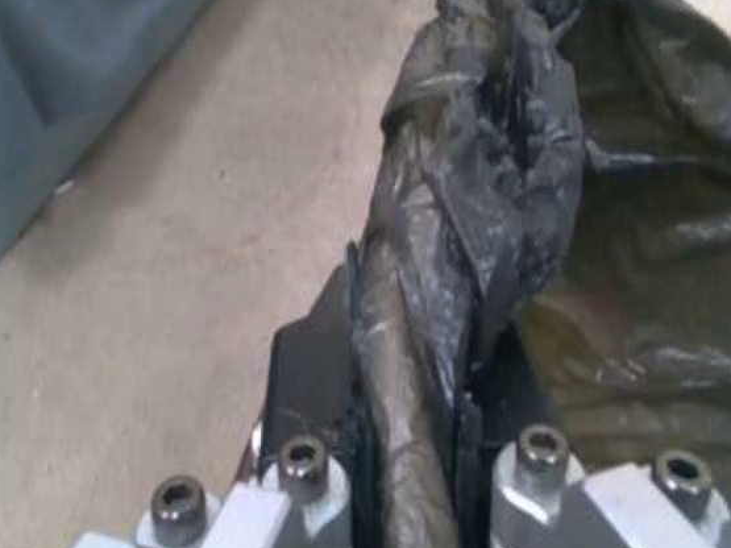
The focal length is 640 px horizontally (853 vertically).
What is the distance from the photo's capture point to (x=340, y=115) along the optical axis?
34.92 inches

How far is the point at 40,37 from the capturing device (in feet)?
1.726

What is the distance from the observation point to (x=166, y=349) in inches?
25.29

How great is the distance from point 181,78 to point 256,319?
1.115 feet

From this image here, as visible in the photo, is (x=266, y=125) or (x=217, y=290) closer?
(x=217, y=290)

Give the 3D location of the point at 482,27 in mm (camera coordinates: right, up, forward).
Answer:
(29, 46, 163)

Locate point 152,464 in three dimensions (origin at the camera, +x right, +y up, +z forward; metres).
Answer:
(-0.195, -0.131, 0.575)

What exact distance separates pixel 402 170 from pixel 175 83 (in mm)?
799

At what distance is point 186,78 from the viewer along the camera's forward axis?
88.0 cm

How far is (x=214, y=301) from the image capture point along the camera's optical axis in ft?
2.245

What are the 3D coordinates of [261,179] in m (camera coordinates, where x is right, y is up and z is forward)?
(-0.130, 0.086, 0.796)

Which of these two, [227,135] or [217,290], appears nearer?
[217,290]

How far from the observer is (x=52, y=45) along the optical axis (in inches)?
21.36

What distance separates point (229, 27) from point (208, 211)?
30.6 cm

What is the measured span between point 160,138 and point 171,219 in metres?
0.111

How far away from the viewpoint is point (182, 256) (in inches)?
28.04

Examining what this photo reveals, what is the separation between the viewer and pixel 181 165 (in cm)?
78.9

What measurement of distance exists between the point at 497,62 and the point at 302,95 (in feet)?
2.500

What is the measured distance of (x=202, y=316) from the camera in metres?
0.671

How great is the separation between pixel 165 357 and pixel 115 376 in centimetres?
5.0
